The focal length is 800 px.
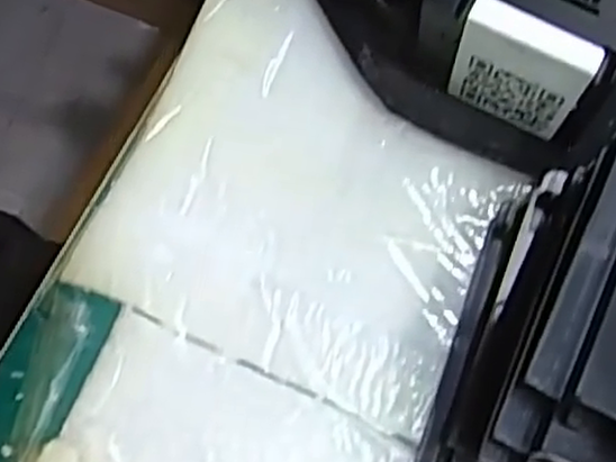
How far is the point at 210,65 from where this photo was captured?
358mm

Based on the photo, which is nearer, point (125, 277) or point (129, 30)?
point (125, 277)

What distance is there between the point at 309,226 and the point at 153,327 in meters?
0.074

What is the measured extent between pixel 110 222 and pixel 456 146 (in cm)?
14.9

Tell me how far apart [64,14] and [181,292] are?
96.7cm

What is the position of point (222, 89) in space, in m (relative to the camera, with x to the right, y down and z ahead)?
(-0.038, -0.063, 0.355)

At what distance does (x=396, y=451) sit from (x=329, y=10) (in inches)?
7.38

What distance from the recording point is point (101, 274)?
1.121ft

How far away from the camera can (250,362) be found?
12.96 inches

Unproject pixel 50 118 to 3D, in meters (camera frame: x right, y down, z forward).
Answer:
(-0.342, -0.152, 1.103)

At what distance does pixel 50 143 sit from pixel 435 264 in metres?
0.870

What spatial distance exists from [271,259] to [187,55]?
0.102m

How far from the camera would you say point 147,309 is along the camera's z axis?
33.7 cm

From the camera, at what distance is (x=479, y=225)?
13.20 inches

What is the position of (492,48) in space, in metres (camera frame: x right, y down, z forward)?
(0.069, -0.068, 0.291)

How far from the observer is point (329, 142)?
34.8 centimetres

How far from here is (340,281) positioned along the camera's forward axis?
13.17 inches

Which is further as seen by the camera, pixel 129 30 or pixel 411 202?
pixel 129 30

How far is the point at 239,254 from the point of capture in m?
0.339

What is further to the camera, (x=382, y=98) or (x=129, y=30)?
(x=129, y=30)

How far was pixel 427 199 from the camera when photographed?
0.339 metres
